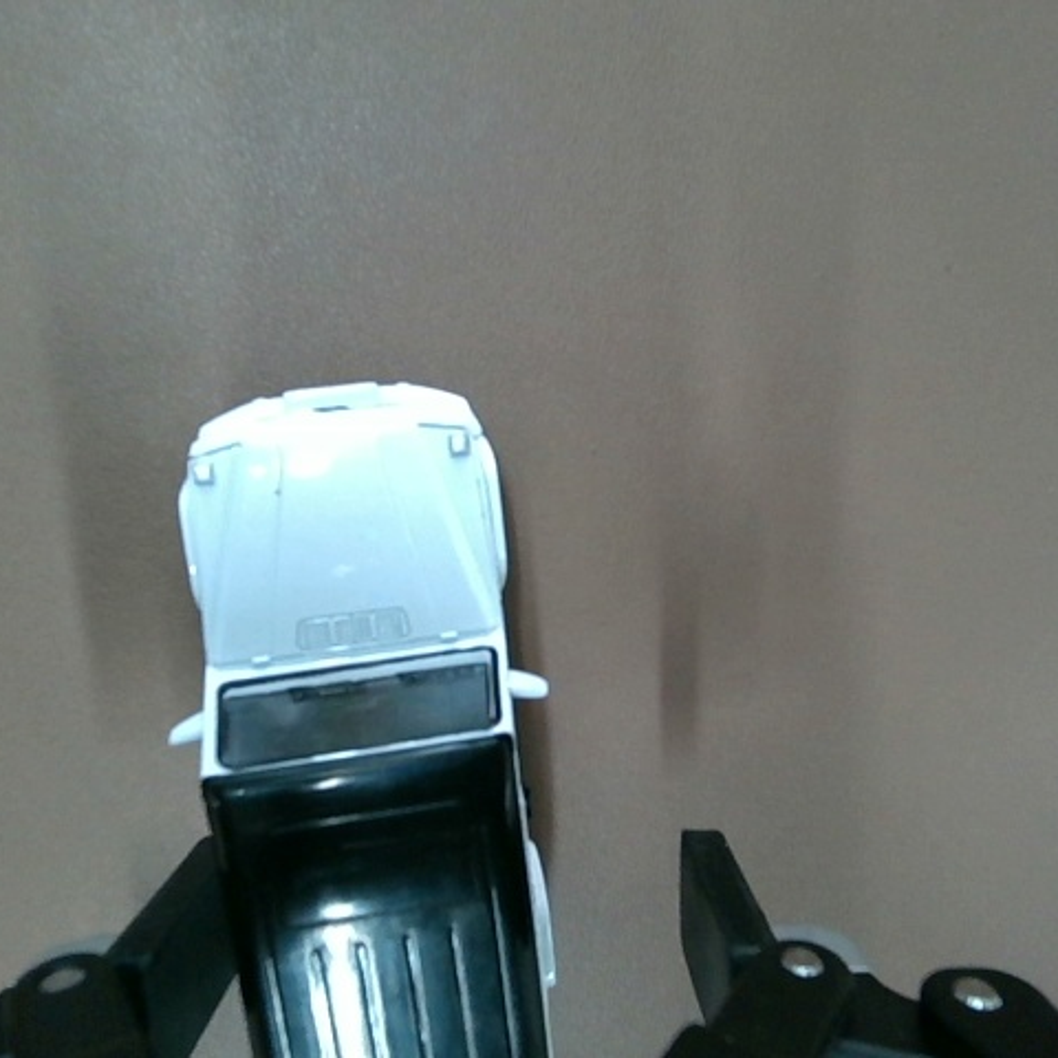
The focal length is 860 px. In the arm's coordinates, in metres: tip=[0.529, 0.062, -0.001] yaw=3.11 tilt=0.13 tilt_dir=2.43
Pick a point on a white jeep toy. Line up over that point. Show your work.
White jeep toy: pixel (342, 585)
Where the gripper would land: (466, 861)
Gap right in the picture ≈ -0.018 m
Gap up in the picture ≈ 0.061 m
Picture right, in the arm's axes = (cos(yaw), sin(yaw)) = (cos(3.11), sin(3.11)) = (-1.000, 0.032)
Picture up, in the arm's axes = (-sin(yaw), cos(yaw)) = (-0.032, -1.000)
Move = gap right · picture right + gap up · picture up = -0.018 · (-1.000, 0.032) + 0.061 · (-0.032, -1.000) = (0.016, -0.062) m
Target = tip + move = (0.529, 0.062) + (0.016, -0.062) = (0.545, 0.000) m
Length of the move = √(0.016² + (-0.062)²) = 0.064 m
Lined up before the move (within 0.02 m)? 0.064 ≥ 0.02, so no
